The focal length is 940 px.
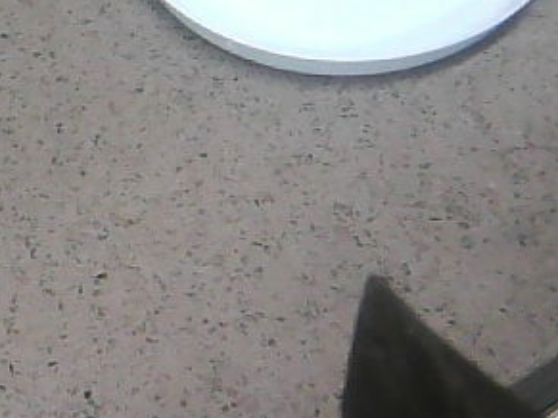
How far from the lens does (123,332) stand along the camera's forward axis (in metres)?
0.307

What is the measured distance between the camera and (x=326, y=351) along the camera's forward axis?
1.008 ft

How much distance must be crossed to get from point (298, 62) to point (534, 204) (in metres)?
0.096

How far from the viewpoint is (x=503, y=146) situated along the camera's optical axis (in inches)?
13.87

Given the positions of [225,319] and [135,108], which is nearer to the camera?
[225,319]

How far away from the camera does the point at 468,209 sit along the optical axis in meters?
0.338

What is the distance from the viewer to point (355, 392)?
0.398 feet

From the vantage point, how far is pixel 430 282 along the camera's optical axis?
1.058ft

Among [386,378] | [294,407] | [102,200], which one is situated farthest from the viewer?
[102,200]

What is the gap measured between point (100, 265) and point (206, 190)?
4.7 centimetres

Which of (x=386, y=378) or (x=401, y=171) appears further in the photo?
(x=401, y=171)

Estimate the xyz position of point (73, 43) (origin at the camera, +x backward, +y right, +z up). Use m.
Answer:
(-0.370, -0.082, 0.067)

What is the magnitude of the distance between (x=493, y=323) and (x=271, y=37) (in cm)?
13.6

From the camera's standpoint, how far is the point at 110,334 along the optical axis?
0.306 meters

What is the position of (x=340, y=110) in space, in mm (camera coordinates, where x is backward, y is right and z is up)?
(-357, 23, 37)

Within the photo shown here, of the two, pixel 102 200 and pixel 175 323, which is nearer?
pixel 175 323

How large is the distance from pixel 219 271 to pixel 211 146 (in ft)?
0.169

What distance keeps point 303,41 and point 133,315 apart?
0.131 metres

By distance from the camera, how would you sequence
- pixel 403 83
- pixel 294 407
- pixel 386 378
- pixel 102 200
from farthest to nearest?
pixel 403 83 > pixel 102 200 > pixel 294 407 > pixel 386 378

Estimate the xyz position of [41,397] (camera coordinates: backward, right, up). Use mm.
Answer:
(-293, -75, -60)

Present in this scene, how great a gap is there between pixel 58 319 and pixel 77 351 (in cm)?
1.4

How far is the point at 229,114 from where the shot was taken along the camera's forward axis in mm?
354

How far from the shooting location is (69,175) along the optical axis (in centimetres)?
33.7
